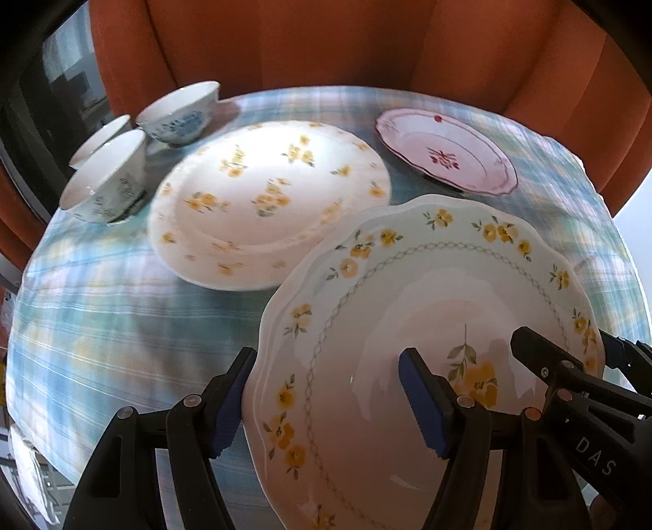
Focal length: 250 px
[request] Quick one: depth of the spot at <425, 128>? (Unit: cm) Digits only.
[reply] 26.3
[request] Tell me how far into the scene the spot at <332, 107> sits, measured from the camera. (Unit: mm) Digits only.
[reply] 305
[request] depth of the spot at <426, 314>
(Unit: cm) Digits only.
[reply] 12.6
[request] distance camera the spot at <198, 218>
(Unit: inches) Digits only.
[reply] 7.3
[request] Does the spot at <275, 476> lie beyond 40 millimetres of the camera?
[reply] Yes.
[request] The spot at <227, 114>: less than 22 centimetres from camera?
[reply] No.
